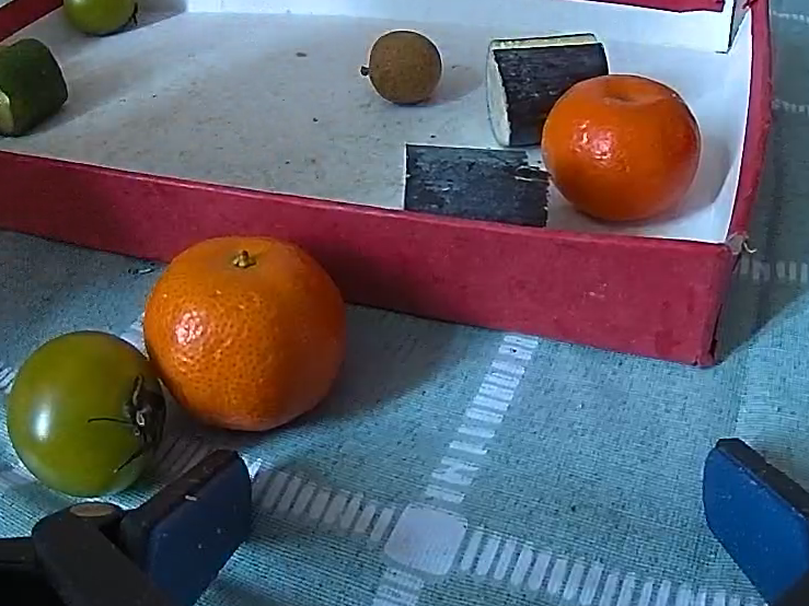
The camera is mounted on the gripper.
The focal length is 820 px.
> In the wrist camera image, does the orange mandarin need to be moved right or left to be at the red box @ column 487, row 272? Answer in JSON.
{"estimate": "right"}
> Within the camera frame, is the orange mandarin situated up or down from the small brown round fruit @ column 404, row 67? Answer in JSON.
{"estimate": "down"}
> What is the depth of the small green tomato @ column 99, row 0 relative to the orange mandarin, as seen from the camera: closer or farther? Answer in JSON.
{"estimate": "farther"}
